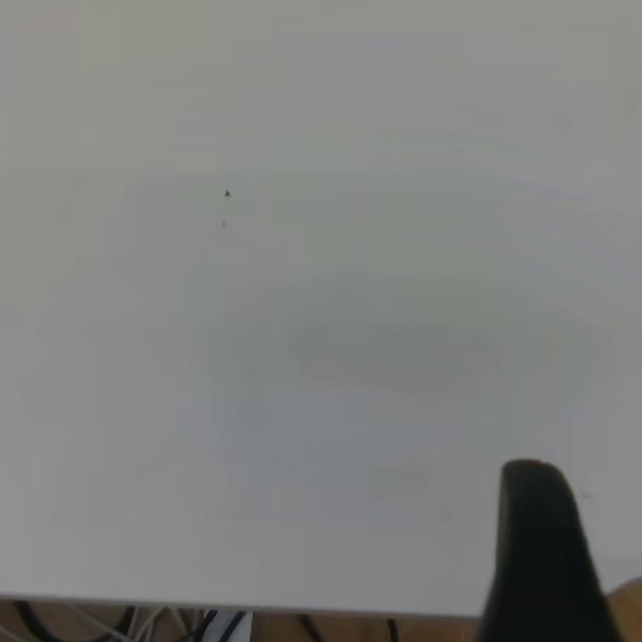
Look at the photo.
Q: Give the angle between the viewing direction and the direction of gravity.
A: 25°.
